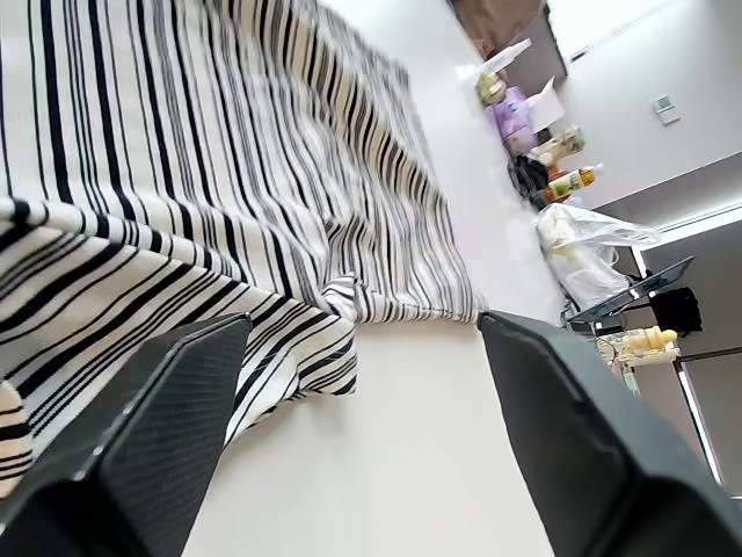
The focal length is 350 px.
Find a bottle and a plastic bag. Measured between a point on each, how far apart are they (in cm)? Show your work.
Bottle: pixel (581, 179), depth ≈ 100.9 cm
Plastic bag: pixel (581, 238), depth ≈ 79.1 cm
Offset across the image ≈ 24.5 cm
Depth offset = 100.9 - 79.1 = 21.8 cm
Straight-line distance = √(offset across the image² + depth offset²) = √(24.5² + 21.8²) = 32.8 cm
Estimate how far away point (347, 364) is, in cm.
18.1
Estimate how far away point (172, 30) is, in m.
0.175
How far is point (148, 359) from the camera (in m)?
0.067
